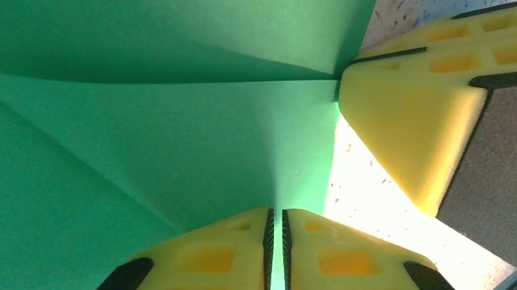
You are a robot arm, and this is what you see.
In 3D, how far are the fingertips from the green paper sheet at pixel (200, 153)? [cm] -> 3 cm
